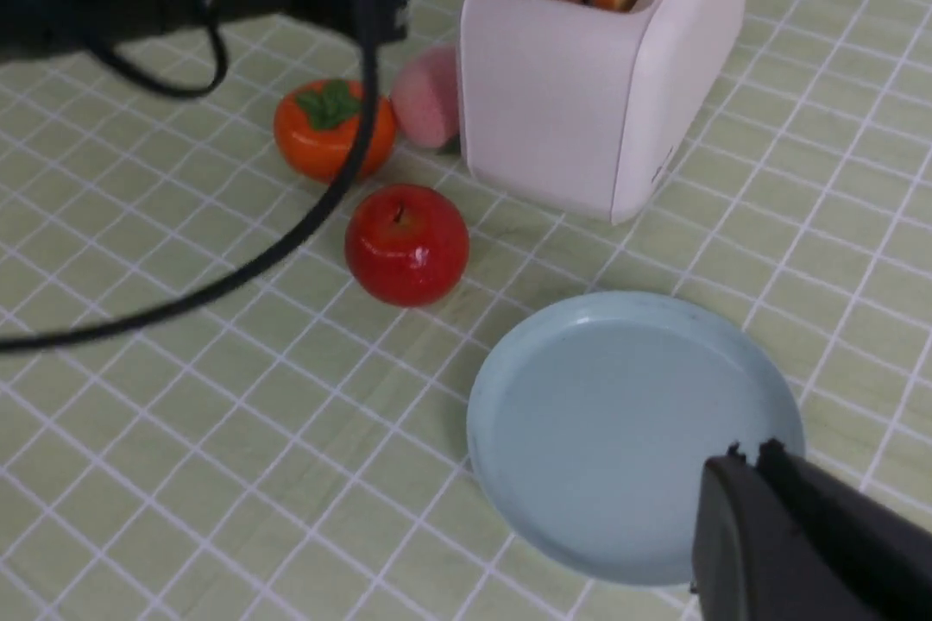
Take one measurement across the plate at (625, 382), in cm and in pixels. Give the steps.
Real size ≈ 18.2 cm
Edge pixels: (526, 539), (722, 318)
Size in the image = √((722 − 526)² + (539 − 318)²) = 295 px
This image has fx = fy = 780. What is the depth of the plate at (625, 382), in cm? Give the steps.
Distance from the camera = focal length × real size / size in the image = 780 × 18.2 / 295 = 48.1 cm
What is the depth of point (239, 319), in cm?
55.0
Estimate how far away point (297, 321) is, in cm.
54.3
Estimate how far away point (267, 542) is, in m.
0.46
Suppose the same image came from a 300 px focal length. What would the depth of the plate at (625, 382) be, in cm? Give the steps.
Distance from the camera = focal length × real size / size in the image = 300 × 18.2 / 295 = 18.5 cm
